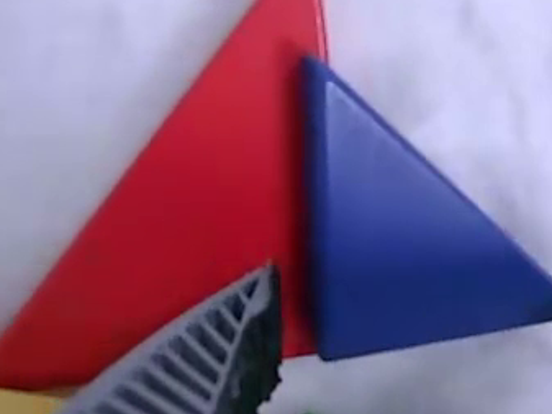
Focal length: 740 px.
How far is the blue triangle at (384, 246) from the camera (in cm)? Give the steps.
Real size ≈ 3.2 cm
Opposite edges: (314, 321), (447, 181)
Apparent size = √((447 - 314)² + (321 - 181)²) = 193 px
Distance = focal length · real size / apparent size = 740 · 3.2 / 193 = 12.3 cm
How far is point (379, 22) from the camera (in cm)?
11.1
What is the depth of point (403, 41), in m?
0.112
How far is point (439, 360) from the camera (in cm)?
13.1
